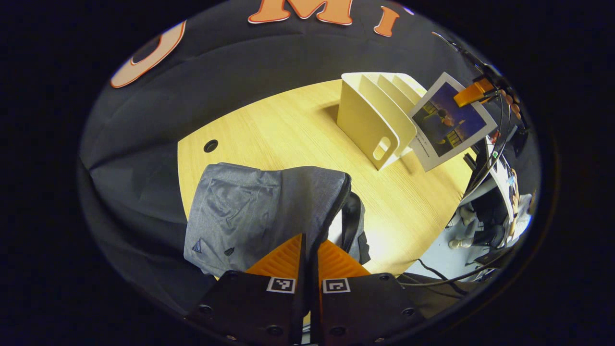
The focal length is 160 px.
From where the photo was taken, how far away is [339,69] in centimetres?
53.3

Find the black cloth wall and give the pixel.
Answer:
(269, 57)

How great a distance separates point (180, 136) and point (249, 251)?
546 mm

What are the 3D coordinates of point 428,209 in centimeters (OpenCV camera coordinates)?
(35.3, 10.8, 33.2)

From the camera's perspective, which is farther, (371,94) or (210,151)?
(210,151)

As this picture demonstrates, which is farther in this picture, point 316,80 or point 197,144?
point 316,80

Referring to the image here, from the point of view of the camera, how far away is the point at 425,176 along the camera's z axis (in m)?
0.382

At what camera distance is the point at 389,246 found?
0.296m

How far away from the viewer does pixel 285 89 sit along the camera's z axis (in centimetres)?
53.9

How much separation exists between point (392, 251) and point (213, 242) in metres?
0.410

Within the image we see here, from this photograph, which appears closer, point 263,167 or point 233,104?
point 263,167

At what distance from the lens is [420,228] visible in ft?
1.014

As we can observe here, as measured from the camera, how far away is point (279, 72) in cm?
43.0

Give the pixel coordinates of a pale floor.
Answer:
(440, 259)

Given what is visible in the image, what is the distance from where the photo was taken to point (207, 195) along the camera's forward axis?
0.310 metres

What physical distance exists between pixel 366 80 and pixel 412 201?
0.403 metres

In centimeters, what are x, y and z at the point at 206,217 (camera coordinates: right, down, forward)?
(-22.3, 10.3, 28.2)

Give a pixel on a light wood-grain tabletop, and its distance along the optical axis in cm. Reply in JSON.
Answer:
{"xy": [293, 129], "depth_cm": 45.3}

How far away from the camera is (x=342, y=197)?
144 mm
